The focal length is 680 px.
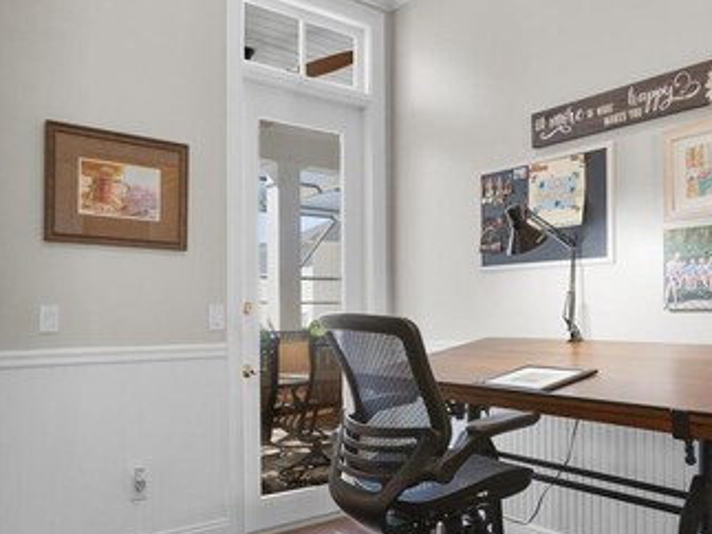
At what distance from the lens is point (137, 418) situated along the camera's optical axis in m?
3.11

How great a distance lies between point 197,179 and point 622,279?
2.00 m

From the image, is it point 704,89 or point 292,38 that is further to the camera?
point 292,38

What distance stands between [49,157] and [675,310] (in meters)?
2.59

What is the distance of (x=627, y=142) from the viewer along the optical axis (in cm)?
276

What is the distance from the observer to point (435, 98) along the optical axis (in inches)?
148

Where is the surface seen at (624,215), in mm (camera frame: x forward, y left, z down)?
(2737, -1093, -204)

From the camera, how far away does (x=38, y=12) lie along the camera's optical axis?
302 centimetres

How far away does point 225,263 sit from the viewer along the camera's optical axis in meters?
3.41

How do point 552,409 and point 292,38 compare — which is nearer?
point 552,409

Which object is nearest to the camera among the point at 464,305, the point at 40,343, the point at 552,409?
the point at 552,409

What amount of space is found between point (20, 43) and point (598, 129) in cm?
237

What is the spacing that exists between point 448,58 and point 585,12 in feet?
2.85

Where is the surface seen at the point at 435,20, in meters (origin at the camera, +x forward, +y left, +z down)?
(3.81, -0.44, -1.30)

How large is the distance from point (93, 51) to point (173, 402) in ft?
5.17

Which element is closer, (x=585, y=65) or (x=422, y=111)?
(x=585, y=65)

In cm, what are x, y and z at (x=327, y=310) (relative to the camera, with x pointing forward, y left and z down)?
(379, 15, 25)

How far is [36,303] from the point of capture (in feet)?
9.55

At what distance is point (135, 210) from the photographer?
10.4ft

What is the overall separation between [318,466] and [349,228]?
134cm

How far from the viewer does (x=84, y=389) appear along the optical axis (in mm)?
2989

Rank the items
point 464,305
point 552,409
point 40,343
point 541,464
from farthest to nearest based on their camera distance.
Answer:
point 464,305, point 40,343, point 541,464, point 552,409

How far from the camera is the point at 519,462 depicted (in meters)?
2.96
